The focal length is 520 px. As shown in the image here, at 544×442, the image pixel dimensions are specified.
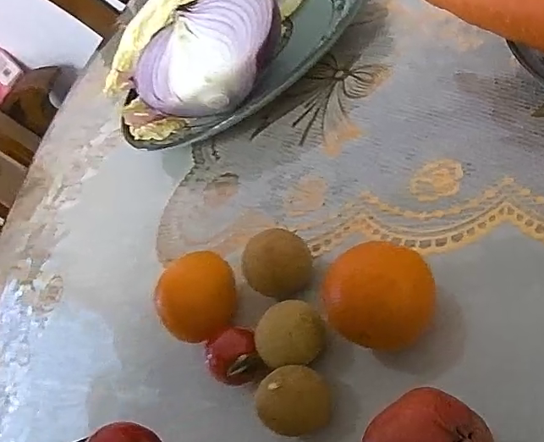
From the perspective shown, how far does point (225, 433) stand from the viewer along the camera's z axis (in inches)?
7.49

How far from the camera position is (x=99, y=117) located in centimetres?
42.3

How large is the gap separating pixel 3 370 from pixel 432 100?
319mm

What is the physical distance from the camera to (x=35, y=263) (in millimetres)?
361

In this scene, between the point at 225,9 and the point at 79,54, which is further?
the point at 79,54

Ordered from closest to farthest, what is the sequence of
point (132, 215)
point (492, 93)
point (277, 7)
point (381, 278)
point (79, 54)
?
point (381, 278)
point (492, 93)
point (277, 7)
point (132, 215)
point (79, 54)

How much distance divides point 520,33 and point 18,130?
1.799m

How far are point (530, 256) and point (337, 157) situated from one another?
0.335 feet

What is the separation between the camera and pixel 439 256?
17.8 cm

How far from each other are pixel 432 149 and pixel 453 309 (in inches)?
2.87

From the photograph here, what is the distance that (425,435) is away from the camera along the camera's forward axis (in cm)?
9.8

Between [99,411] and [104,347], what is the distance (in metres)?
0.034

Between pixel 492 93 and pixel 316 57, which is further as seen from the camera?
pixel 316 57

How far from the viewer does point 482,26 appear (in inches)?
7.39

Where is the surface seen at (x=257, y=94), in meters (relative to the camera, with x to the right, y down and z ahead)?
(-0.010, -0.068, 0.277)

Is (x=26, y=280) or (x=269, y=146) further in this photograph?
(x=26, y=280)

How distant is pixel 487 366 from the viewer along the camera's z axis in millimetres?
147

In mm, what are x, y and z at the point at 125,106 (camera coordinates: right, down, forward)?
(-103, -80, 343)

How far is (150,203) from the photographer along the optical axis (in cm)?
30.1

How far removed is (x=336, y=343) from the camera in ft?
0.599

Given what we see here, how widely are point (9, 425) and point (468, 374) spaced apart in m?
0.287

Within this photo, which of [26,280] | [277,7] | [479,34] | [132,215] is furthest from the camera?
[26,280]

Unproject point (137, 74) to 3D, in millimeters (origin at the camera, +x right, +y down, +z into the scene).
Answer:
(-81, -85, 287)
